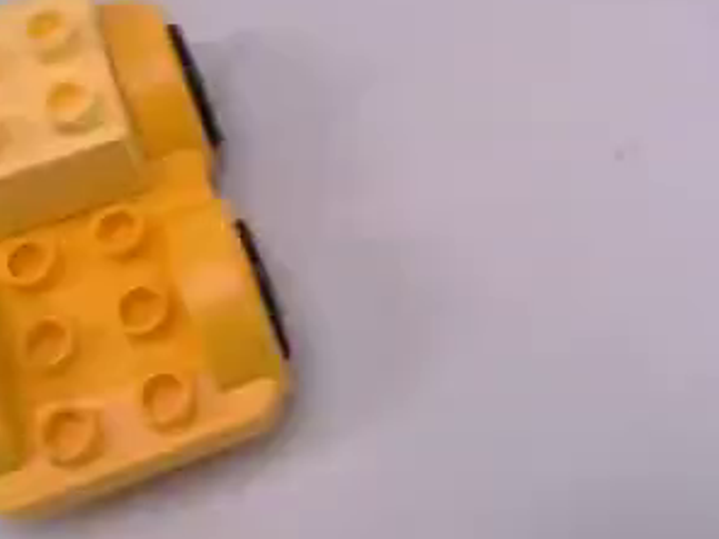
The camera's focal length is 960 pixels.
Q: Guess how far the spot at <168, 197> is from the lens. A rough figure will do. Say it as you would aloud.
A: One hundred seventy-two millimetres.
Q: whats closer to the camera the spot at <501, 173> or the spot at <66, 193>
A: The spot at <66, 193>.
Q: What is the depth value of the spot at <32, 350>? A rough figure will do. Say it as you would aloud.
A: One hundred sixty-two millimetres.
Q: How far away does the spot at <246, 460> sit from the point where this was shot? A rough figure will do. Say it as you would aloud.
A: One hundred seventy-five millimetres.
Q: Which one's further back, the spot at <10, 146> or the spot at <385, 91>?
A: The spot at <385, 91>.
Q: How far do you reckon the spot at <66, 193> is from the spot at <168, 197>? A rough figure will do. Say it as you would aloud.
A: Eighteen millimetres.
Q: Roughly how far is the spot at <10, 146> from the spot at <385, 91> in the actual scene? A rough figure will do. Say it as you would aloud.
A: Eighty-two millimetres.
